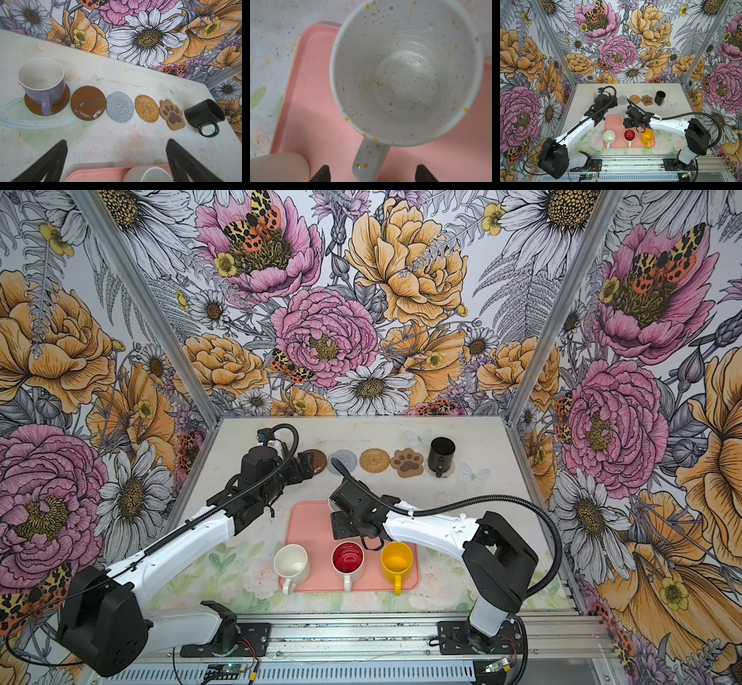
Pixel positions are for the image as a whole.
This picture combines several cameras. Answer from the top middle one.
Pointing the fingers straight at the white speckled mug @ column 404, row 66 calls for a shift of 0.04m right and 0.05m up.
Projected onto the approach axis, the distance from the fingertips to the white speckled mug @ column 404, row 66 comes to 0.09m.
